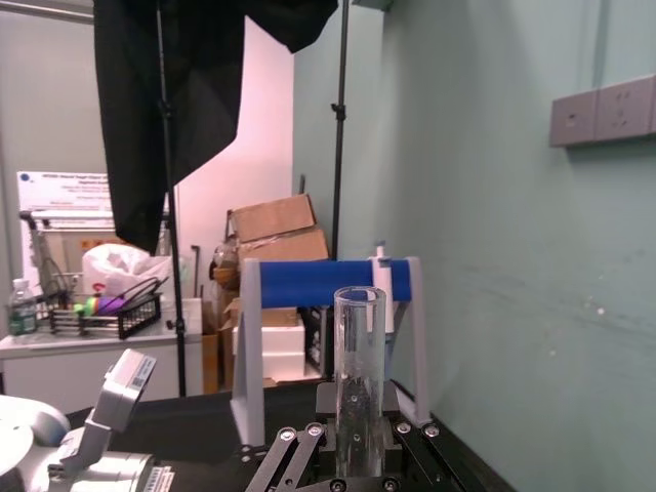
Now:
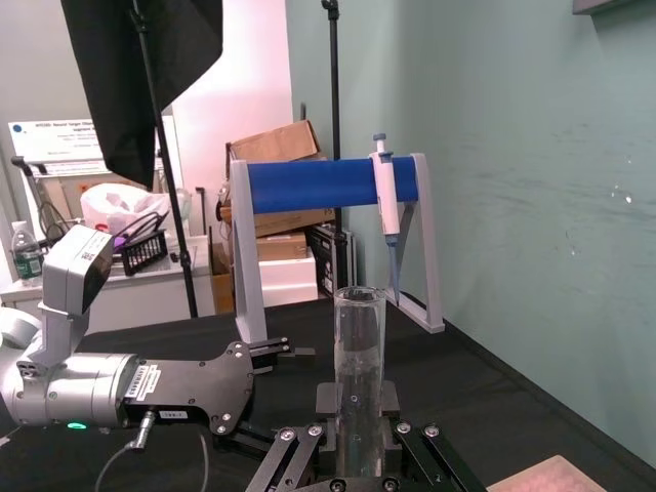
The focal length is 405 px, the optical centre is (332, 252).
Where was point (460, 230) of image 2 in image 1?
[447, 317]
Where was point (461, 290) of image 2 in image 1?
[446, 375]
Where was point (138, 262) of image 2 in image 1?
[132, 325]
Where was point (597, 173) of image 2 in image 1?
[571, 283]
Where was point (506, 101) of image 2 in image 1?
[492, 207]
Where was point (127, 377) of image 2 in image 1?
[143, 479]
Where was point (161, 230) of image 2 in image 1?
[157, 293]
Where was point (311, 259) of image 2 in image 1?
[300, 328]
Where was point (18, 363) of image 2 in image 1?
[50, 465]
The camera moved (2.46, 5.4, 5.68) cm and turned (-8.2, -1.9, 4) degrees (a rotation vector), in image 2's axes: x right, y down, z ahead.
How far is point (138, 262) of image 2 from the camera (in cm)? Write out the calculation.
Match in image 1: (132, 325)
Lens distortion: small
With the camera's turn undone = (132, 325) rotated by (8.2, 1.9, -4) degrees = (155, 278)
Parallax in x = 155 - 138 = 17 px
Pixels from centre = 155 - 332 = -177 px
Depth = (focal length · move right - pixels from centre · move ahead) / parallax = (405 · 2.46 - (-177) · 5.68) / 17 = (996.3 - (-1005.36)) / 17 = 2001.66 / 17 = 117.7 cm
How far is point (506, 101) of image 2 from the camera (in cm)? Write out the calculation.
Match in image 1: (492, 207)
Lens distortion: small
With the camera's turn undone = (492, 207) rotated by (8.2, 1.9, -4) degrees = (507, 134)
Parallax in y = 134 - 101 = 33 px
Pixels from centre = 134 - 252 = -118 px
Depth = (focal length · move down - pixels from centre · move ahead) / parallax = (405 · 5.4 - (-118) · 5.68) / 33 = (2187 - (-670.24)) / 33 = 2857.24 / 33 = 86.6 cm
